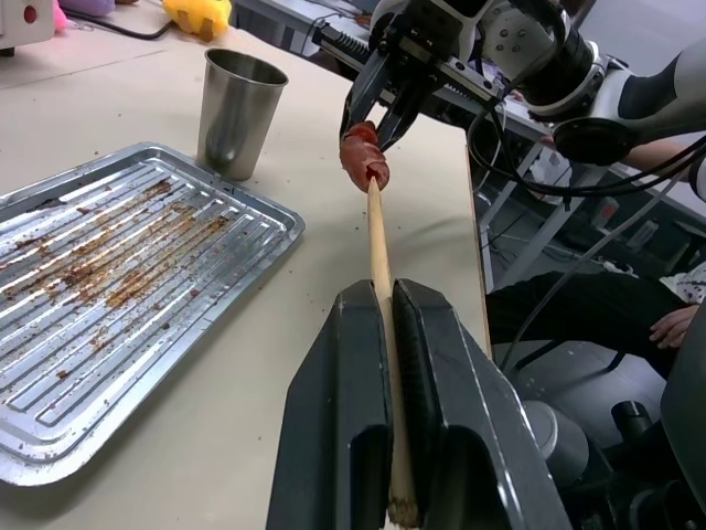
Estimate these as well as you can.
Q1. Estimate the distance between the camera and the wooden skewer at x=377, y=250. Measure in centimeters.
A1. 12.6

Q2. Estimate the distance between the camera and the spot at x=254, y=241. Measure in centimeters.
A2. 29.8

Q3. Estimate the distance between the camera and the cup at x=237, y=112. Measure in centimeters.
A3. 32.0

Q4. Estimate the distance between the camera and the spot at x=222, y=75. Measure in centimeters.
A4. 30.4

Q5. Estimate the distance between the camera and the spot at x=275, y=186. Measure in centimeters.
A5. 37.8

Q6. Estimate the distance between the camera and the spot at x=249, y=138. Measure in centimeters.
A6. 34.0

Q7. Work out whether the spot at x=640, y=294 or the spot at x=231, y=34 is the more distant one.
A7. spot at x=640, y=294

